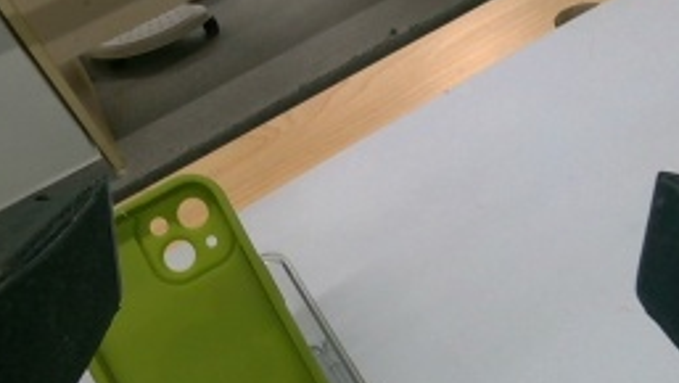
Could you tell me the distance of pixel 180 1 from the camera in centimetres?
130.7

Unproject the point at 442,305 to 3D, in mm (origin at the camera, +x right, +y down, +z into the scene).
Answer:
(51, 56, 291)

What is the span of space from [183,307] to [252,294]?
2.8 centimetres

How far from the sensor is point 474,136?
1.197ft

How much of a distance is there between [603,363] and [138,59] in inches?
71.94

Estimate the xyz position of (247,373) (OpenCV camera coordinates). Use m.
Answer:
(-0.037, 0.072, 0.229)

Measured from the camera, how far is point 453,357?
0.887 ft

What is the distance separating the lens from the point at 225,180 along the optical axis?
1.371ft

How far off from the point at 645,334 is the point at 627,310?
13mm

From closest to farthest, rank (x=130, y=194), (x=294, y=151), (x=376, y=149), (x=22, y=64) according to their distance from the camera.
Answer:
1. (x=376, y=149)
2. (x=294, y=151)
3. (x=22, y=64)
4. (x=130, y=194)

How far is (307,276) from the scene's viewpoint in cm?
32.2

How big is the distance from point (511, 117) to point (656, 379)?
0.18m

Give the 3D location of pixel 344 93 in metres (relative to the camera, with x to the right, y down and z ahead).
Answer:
(0.004, -0.079, 0.460)

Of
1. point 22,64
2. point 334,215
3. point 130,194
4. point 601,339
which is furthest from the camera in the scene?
point 130,194

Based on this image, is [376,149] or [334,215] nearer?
[334,215]

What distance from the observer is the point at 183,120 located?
5.028ft

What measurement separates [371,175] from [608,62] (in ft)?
0.58

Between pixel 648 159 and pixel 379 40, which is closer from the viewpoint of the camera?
pixel 648 159

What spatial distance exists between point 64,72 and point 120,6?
9.66 inches

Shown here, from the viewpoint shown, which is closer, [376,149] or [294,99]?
[376,149]

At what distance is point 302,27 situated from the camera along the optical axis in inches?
67.46

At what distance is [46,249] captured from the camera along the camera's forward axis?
7.0 cm

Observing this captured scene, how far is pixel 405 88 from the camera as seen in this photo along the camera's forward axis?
44.5 cm
